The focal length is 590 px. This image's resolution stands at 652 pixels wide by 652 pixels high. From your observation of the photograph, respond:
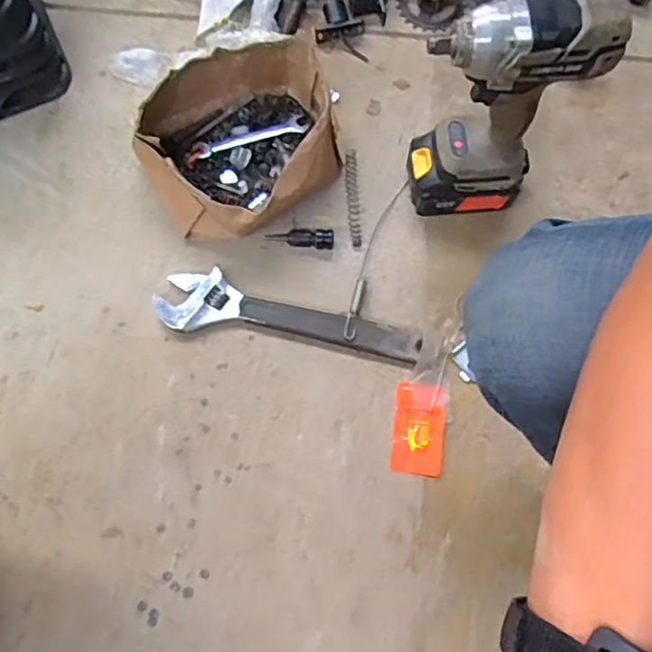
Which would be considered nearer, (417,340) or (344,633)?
(344,633)

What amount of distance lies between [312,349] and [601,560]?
1.363 ft

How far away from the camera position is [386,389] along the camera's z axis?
604 millimetres

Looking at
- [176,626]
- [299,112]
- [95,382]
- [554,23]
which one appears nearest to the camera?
[554,23]

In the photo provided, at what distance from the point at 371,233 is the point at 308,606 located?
384 millimetres

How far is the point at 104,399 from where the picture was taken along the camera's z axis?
1.959 ft

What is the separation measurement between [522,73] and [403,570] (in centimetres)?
44.6

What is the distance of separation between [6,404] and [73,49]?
1.453 ft

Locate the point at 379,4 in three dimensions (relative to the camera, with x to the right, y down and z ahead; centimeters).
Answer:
(6.7, -40.0, 73.2)

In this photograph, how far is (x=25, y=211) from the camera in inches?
25.90

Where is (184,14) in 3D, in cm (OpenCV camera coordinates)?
(-17.8, -39.0, 73.7)

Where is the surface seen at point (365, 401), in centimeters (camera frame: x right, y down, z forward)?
(4.0, 7.7, 60.0)

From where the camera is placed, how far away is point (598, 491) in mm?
222

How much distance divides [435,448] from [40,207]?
1.650ft

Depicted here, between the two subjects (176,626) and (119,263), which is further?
(119,263)

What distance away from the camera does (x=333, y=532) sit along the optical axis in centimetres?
56.4

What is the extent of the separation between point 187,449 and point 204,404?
47mm

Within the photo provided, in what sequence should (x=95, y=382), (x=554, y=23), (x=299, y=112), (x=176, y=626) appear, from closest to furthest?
(x=554, y=23)
(x=176, y=626)
(x=95, y=382)
(x=299, y=112)

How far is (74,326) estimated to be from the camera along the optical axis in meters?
0.62

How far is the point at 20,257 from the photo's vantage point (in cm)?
63.7

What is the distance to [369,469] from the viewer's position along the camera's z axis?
58.2cm

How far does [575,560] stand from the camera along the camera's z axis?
22.6cm
